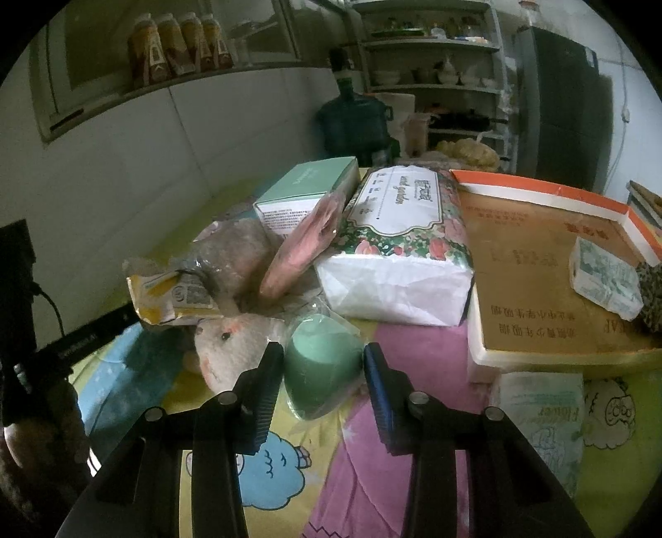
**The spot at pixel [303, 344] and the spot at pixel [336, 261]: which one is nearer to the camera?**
the spot at pixel [303, 344]

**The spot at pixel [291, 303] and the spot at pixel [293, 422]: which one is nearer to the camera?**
the spot at pixel [293, 422]

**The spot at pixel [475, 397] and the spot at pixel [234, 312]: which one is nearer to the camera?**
the spot at pixel [475, 397]

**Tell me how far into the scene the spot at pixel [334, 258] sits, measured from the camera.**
5.2 in

